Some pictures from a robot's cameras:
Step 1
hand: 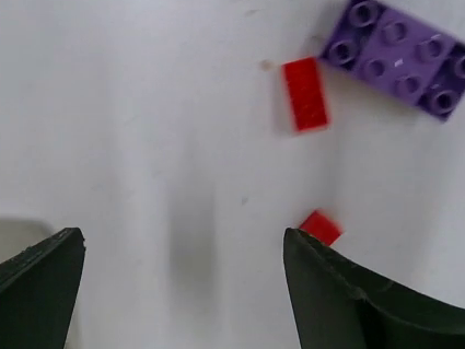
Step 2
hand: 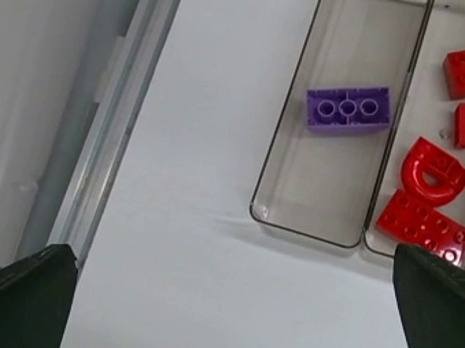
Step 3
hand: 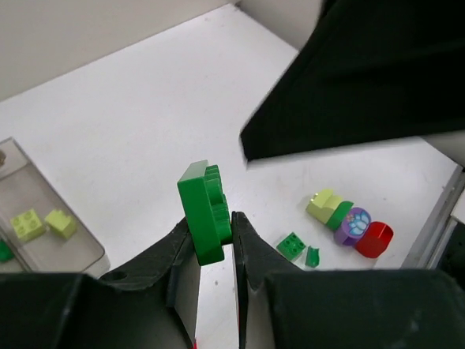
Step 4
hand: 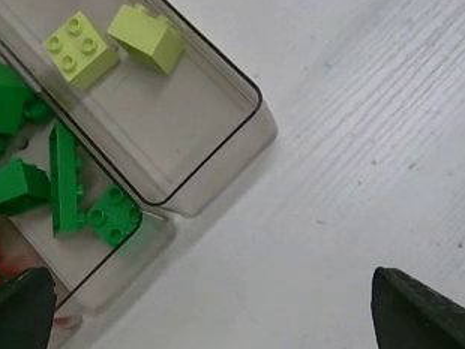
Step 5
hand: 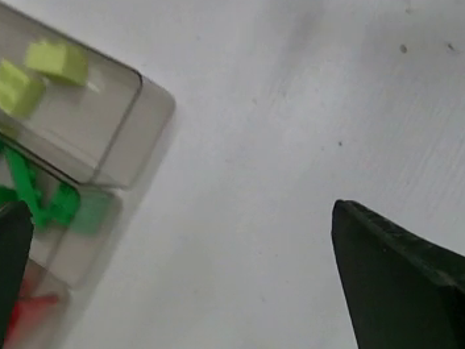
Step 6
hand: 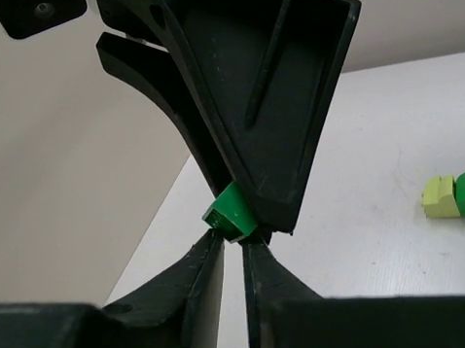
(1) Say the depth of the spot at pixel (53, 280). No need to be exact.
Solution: It's 608 mm away.
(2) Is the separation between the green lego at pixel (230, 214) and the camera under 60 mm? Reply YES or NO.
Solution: NO.
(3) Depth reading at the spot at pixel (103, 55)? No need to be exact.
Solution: It's 180 mm away.
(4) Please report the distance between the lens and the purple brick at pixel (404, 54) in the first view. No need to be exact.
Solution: Maybe 185 mm.
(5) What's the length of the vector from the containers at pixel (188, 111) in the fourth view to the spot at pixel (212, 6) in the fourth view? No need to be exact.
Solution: Roughly 65 mm in a straight line.
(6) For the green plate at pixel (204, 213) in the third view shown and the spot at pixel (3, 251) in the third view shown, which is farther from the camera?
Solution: The farther one is the spot at pixel (3, 251) in the third view shown.
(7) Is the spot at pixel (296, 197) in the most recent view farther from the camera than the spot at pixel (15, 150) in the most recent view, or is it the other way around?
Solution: The spot at pixel (15, 150) in the most recent view is further.
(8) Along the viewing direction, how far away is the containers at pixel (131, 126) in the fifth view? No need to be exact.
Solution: The depth is 317 mm.
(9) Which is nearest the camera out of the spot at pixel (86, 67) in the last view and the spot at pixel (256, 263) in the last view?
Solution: The spot at pixel (256, 263) in the last view is closest.
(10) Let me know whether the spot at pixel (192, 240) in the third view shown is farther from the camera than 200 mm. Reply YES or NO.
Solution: NO.
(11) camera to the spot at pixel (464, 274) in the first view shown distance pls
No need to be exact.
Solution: Roughly 237 mm.
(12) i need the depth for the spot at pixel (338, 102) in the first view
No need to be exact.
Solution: The spot at pixel (338, 102) in the first view sits about 211 mm away.
